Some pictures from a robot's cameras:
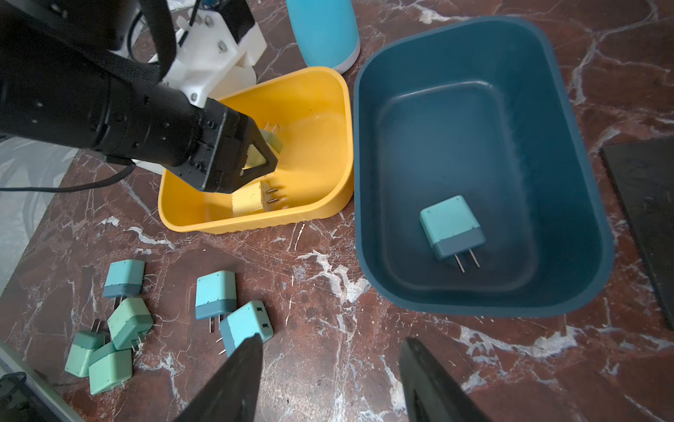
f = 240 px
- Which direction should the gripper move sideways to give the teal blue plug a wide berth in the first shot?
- left
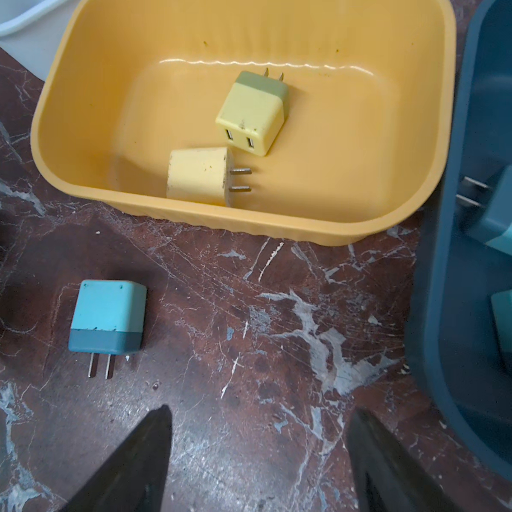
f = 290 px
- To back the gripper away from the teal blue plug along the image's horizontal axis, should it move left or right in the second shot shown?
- right
